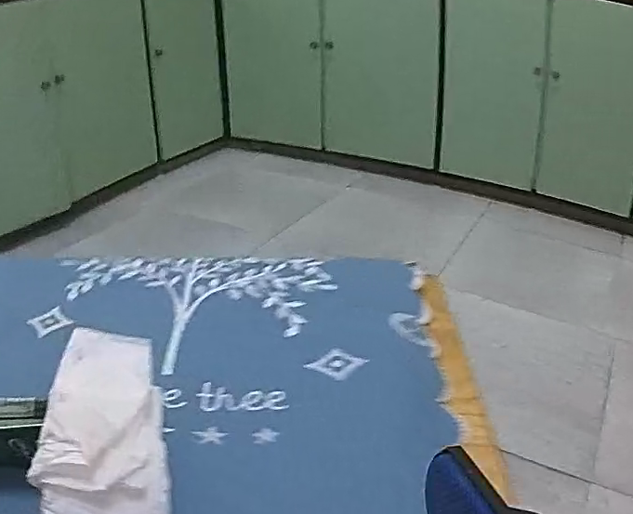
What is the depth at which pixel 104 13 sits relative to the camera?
5.586 feet

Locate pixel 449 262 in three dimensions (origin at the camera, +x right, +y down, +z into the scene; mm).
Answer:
(372, 12, 1563)

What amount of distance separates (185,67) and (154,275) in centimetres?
193.7

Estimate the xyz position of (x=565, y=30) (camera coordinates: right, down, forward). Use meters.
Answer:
(0.833, -0.722, 1.622)

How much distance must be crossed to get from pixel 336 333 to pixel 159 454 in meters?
0.152

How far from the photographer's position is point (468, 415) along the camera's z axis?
30.8 cm

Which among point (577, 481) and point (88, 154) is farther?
point (88, 154)

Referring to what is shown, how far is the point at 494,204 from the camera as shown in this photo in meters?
1.954

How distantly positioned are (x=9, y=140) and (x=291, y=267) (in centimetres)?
143.9

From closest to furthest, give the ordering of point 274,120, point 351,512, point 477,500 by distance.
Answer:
point 477,500 < point 351,512 < point 274,120

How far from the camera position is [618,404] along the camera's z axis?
1044 millimetres

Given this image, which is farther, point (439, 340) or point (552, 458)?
point (552, 458)

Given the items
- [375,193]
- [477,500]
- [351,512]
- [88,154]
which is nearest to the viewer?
[477,500]

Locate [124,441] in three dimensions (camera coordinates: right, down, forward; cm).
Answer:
(-7.9, 7.8, 22.1)

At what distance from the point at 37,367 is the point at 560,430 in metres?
0.962

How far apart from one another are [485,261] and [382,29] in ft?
3.030

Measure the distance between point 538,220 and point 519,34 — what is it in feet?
2.019

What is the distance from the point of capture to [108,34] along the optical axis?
1.740 m

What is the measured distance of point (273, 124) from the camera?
7.718 feet

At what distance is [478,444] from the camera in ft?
0.941

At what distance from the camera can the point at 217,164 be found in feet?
7.497

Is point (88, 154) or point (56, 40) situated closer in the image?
point (56, 40)

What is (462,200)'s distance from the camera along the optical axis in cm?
197.8
